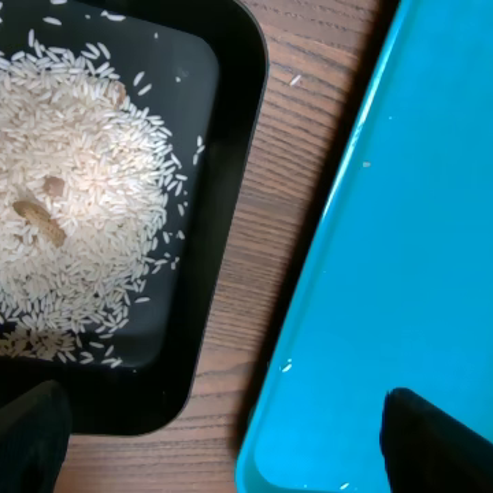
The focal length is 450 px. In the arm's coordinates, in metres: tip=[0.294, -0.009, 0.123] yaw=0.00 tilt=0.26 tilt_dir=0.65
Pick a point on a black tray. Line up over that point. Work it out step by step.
Black tray: pixel (197, 274)
Where the gripper would land: (170, 239)
Offset right in the picture ≈ 0.011 m
Offset up in the picture ≈ -0.013 m
Picture right, in the arm's axes = (cos(yaw), sin(yaw)) = (cos(0.00), sin(0.00)) = (1.000, 0.000)
Picture up, in the arm's axes = (-sin(yaw), cos(yaw)) = (0.000, 1.000)
Move = offset right · picture right + offset up · picture up = 0.011 · (1.000, 0.000) + (-0.013) · (0.000, 1.000) = (0.011, -0.013) m
Goal = tip + move = (0.294, -0.009) + (0.011, -0.013) = (0.305, -0.022) m
Length of the move = √(0.011² + (-0.013)²) = 0.017 m
Lined up before the move (within 0.02 m)? 0.017 < 0.02, so yes
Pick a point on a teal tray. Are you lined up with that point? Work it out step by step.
Teal tray: pixel (445, 206)
Where the gripper would land: (170, 239)
Offset right in the picture ≈ 0.152 m
Offset up in the picture ≈ 0.012 m
Picture right, in the arm's axes = (cos(yaw), sin(yaw)) = (cos(0.00), sin(0.00)) = (1.000, 0.000)
Picture up, in the arm's axes = (-sin(yaw), cos(yaw)) = (0.000, 1.000)
Move = offset right · picture right + offset up · picture up = 0.152 · (1.000, 0.000) + 0.012 · (0.000, 1.000) = (0.152, 0.012) m
Goal = tip + move = (0.294, -0.009) + (0.152, 0.012) = (0.446, 0.003) m
Length of the move = √(0.152² + 0.012²) = 0.152 m
Lined up (within 0.02 m)? 0.152 ≥ 0.02, so no
